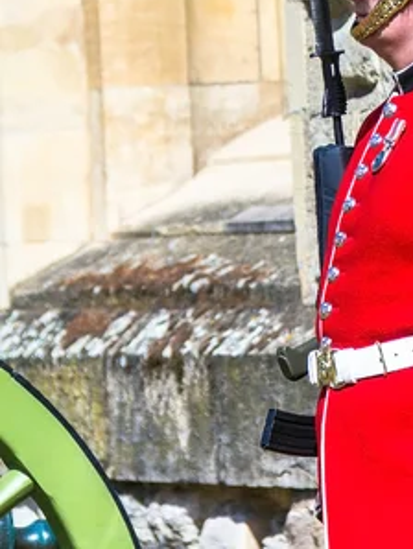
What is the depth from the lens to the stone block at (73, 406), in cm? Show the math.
Edge pixels: (3, 360), (110, 468)
Real span across the view ≈ 35.7 cm
Span in pixels = √((110 − 3)² + (468 − 360)²) = 152 px
Focal length ≈ 5020 px
Distance from the camera = focal length × real span / span in pixels = 5020 × 35.7 / 152 = 1179.0 cm
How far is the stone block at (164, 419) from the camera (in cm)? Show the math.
Edge pixels: (158, 363), (158, 483)
Real span across the view ≈ 27.4 cm
Span in pixels = 483 − 363 = 120 px
Distance from the camera = focal length × real span / span in pixels = 5020 × 27.4 / 120 = 1146.2 cm
